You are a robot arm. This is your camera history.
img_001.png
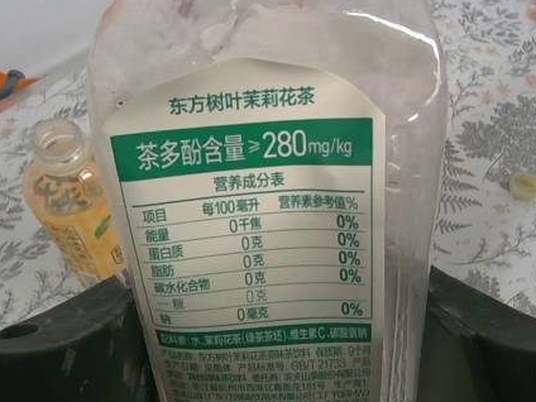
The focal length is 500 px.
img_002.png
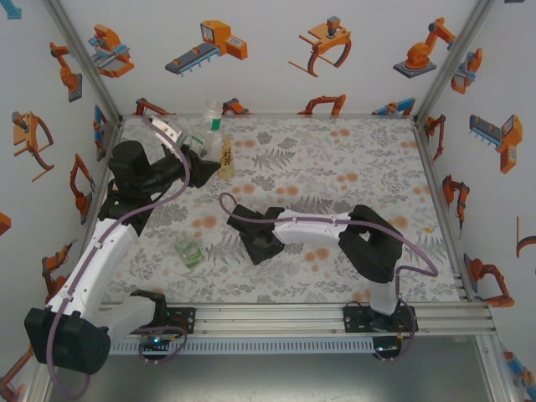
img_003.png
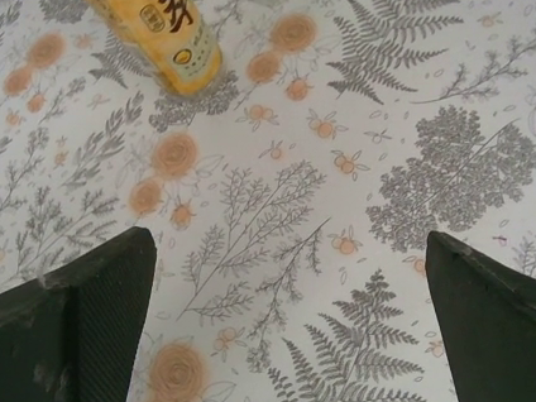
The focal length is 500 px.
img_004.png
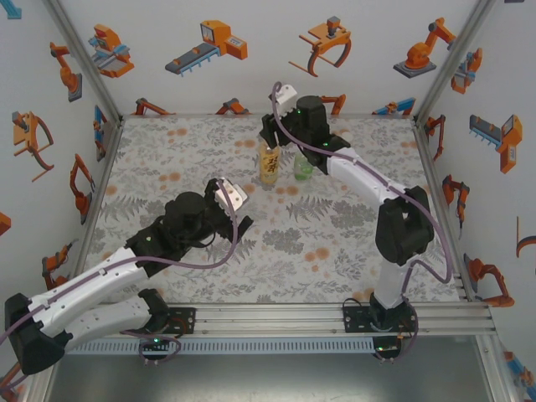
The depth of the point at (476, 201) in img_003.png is 0.35 meters.
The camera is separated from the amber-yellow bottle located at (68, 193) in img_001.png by 0.29 meters.
